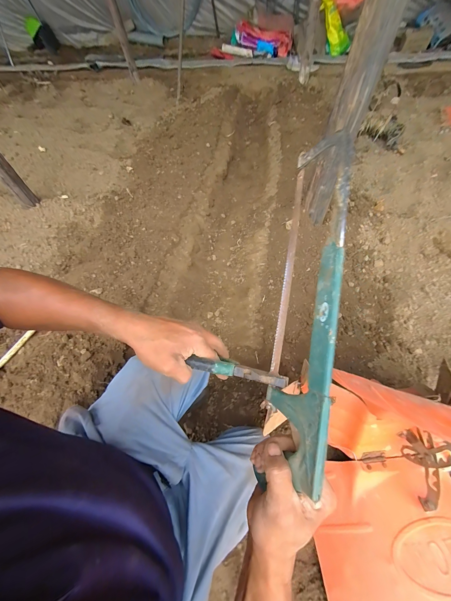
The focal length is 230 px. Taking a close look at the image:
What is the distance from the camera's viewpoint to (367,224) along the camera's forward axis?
1.179 meters

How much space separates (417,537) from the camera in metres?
0.502

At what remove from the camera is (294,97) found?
2.136m

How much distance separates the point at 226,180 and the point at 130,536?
199.5cm

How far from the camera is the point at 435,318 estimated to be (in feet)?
3.008

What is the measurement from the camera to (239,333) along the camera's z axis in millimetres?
1009

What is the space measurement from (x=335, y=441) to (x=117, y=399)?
555 mm

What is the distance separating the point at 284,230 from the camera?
110.9 cm

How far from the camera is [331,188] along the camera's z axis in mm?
960

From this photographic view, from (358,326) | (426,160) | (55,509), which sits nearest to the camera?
(55,509)

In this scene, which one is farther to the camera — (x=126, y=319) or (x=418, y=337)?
(x=418, y=337)

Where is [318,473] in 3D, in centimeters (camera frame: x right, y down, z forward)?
(8.7, 16.1, 21.1)

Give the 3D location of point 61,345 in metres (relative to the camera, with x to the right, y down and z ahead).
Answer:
(-0.628, 0.172, 0.870)

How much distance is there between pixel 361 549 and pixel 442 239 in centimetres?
132.7

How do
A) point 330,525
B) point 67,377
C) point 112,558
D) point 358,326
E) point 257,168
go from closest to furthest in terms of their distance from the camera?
point 112,558, point 330,525, point 67,377, point 358,326, point 257,168

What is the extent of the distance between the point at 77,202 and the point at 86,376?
3.837 ft

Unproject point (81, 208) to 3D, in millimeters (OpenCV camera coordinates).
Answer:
(-877, -560, 1386)

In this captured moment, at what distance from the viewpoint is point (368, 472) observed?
1.852 ft

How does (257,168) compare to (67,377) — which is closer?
(67,377)

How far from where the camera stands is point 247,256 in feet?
4.107

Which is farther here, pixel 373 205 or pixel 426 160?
pixel 426 160

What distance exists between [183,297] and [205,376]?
65.0 cm

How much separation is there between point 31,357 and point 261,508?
1.039 meters
